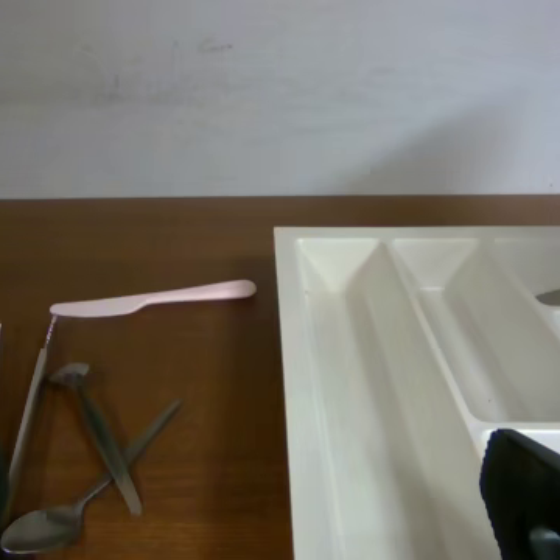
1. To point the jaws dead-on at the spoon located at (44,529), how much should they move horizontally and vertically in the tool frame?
10.5 cm left, then 15.7 cm down.
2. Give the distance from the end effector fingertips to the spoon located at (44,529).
21.7 cm.
